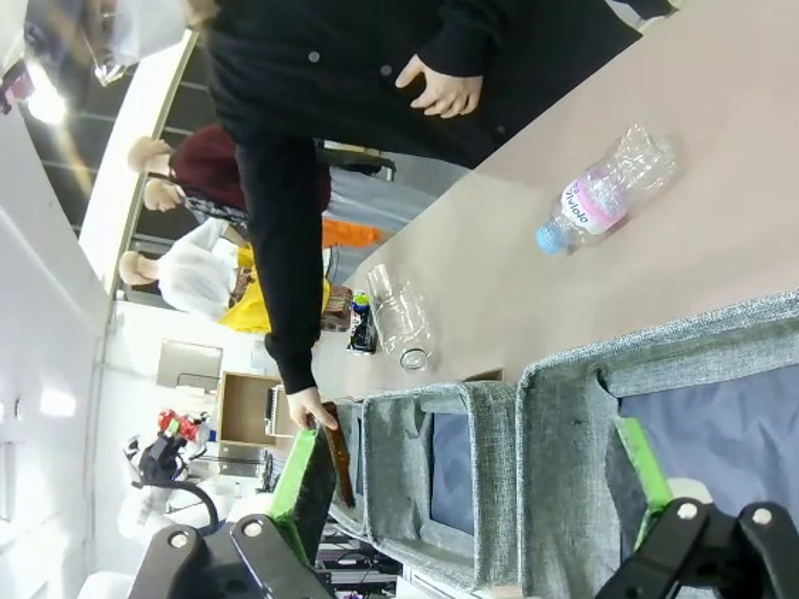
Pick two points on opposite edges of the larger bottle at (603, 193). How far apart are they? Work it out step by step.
True span ~ 5.5 cm
Edge pixels: (584, 173), (625, 217)
Span in the image = sqrt((625 - 584)**2 + (217 - 173)**2) = 60 px
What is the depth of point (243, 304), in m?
2.346
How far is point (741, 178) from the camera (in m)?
0.355
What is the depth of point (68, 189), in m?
3.590
